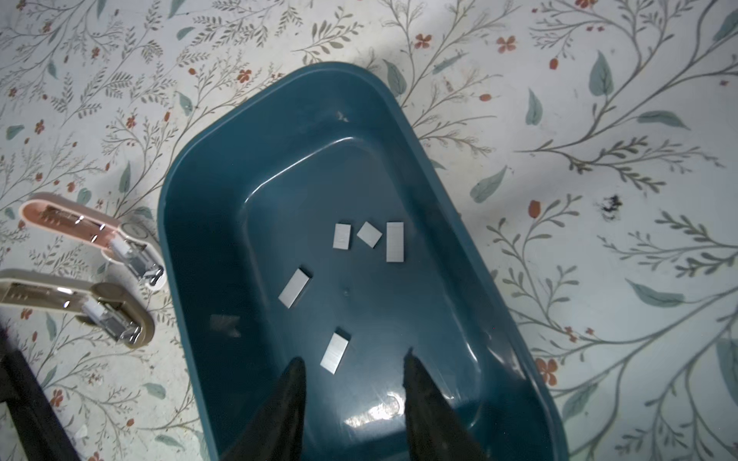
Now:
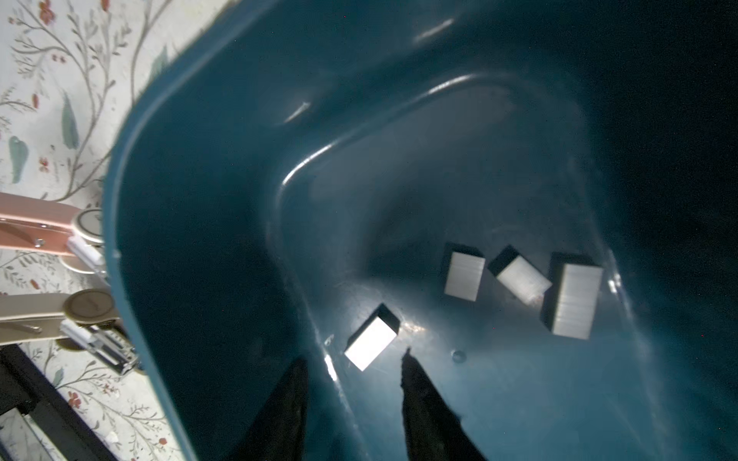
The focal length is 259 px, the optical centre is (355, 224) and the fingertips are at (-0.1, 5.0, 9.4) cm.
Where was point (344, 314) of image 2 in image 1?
[279, 272]
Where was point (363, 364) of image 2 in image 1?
[289, 303]
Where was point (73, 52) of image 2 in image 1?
[140, 140]
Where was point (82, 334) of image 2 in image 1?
[96, 313]
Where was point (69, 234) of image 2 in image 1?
[112, 236]
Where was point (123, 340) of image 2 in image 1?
[124, 320]
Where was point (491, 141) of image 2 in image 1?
[350, 168]
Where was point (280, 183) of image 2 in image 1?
[246, 197]
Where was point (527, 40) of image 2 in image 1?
[357, 126]
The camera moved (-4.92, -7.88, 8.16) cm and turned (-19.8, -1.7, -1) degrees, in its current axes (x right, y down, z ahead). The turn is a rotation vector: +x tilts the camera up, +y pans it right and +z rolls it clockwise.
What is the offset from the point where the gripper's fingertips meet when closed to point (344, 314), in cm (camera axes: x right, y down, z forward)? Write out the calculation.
Match in image 1: (279, 272)
Lens distortion: small
Without the rotation = (279, 272) rotated by (19.8, 1.7, 1) degrees = (288, 180)
Parallax in y = 180 − 314 = -134 px
Pixels from centre = 180 − 224 = -44 px
Depth = (focal length × move down − pixels from centre × move ahead) ÷ parallax = (259 × (-7.88) − (-44) × 8.16) ÷ (-134) = (-2040.92 − (-359.04)) ÷ (-134) = -1681.88 ÷ (-134) = 12.6 cm
Right of the camera ≈ -0.5 cm
Down from the camera ≈ 4.1 cm
From the fingertips = (right, down, depth) − fingertips = (-0.5, 4.1, 12.6) − (-0.1, 5.0, 9.4) = (-0.4, -0.9, 3.2) cm
If I closed now, would that point be between the fingertips? no
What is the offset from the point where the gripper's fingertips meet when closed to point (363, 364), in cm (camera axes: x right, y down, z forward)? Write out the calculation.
Match in image 1: (289, 303)
Lens distortion: small
Without the rotation = (289, 303) rotated by (19.8, 1.7, 1) degrees = (299, 210)
Parallax in y = 210 − 364 = -154 px
Pixels from centre = 210 − 224 = -14 px
Depth = (focal length × move down − pixels from centre × move ahead) ÷ parallax = (259 × (-7.88) − (-14) × 8.16) ÷ (-154) = (-2040.92 − (-114.24)) ÷ (-154) = -1926.68 ÷ (-154) = 12.5 cm
Right of the camera ≈ 0.4 cm
Down from the camera ≈ 6.4 cm
From the fingertips = (right, down, depth) − fingertips = (0.4, 6.4, 12.5) − (-0.1, 5.0, 9.4) = (0.5, 1.4, 3.1) cm
If I closed now, would that point be between the fingertips? no
